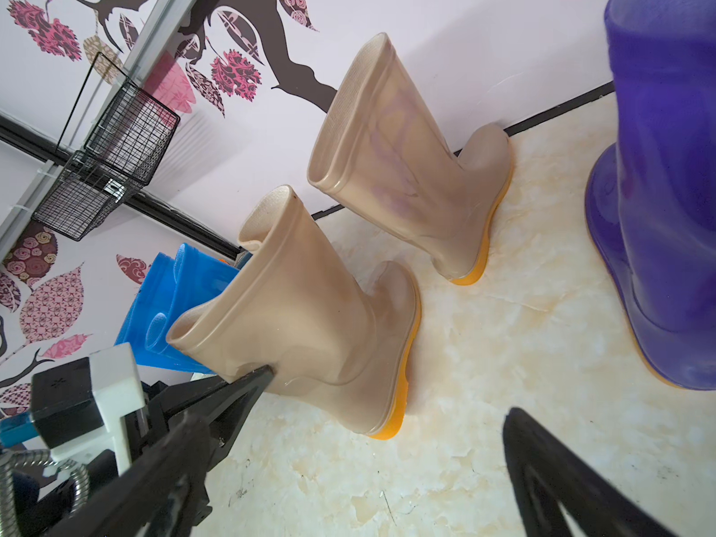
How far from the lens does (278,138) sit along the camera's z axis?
595 millimetres

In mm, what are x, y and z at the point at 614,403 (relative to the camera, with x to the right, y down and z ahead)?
(240, 118, 287)

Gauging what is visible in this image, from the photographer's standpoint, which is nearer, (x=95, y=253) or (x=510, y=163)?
(x=510, y=163)

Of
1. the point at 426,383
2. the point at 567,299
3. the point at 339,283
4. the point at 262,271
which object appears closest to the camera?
the point at 262,271

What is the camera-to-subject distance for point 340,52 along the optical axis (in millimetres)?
449

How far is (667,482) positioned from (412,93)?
38.2 centimetres

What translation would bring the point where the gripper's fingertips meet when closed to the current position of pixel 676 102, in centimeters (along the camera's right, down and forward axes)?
(14.0, -11.5, 3.3)

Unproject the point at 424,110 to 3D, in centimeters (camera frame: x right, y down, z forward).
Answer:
(6.9, -15.5, 31.0)

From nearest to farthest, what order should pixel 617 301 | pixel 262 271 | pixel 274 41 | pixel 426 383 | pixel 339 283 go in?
pixel 262 271 < pixel 339 283 < pixel 617 301 < pixel 426 383 < pixel 274 41

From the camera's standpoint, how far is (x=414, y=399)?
40.7cm

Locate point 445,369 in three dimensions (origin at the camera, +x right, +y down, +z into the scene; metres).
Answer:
(0.113, 0.122, 0.397)

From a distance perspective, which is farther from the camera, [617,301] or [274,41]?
[274,41]

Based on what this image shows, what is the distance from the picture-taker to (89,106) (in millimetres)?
553

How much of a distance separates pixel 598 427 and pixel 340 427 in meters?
0.315

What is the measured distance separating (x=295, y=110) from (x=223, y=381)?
1.502 ft

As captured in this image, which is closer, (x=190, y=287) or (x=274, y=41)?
(x=190, y=287)

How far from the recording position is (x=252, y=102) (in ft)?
1.747

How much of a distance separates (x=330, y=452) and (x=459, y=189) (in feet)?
1.283

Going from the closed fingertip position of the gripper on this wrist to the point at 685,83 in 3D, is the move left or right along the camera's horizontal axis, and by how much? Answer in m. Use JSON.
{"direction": "right", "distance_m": 0.137}

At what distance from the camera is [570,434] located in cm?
29.9

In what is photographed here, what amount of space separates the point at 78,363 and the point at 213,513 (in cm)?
52.7

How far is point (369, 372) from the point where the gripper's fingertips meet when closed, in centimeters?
26.6

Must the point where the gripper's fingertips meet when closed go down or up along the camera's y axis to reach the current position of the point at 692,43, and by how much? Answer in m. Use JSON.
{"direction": "up", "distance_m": 0.129}

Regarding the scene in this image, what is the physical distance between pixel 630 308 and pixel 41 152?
1.011 m

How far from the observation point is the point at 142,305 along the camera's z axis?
423 millimetres

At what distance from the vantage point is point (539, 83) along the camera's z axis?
45.0cm

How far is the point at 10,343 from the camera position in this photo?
1.901 feet
